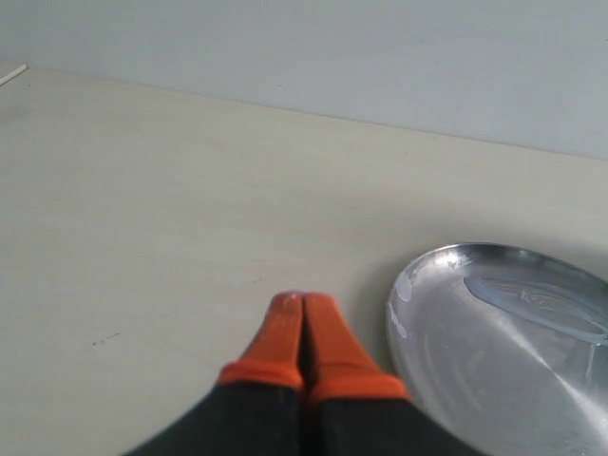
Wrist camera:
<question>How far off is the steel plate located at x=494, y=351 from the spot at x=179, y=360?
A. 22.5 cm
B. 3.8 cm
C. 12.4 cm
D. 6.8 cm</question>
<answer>A.</answer>
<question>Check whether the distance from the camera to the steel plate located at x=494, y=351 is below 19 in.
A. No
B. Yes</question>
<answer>B.</answer>
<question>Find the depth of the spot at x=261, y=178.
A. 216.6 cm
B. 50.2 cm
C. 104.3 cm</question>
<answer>B.</answer>
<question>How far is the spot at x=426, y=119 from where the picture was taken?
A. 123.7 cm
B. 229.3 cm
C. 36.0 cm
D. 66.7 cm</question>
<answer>D.</answer>
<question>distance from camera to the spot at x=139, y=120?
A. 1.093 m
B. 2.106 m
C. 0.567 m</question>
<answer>C.</answer>
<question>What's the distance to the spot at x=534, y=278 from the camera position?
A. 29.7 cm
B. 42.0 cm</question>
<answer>B.</answer>
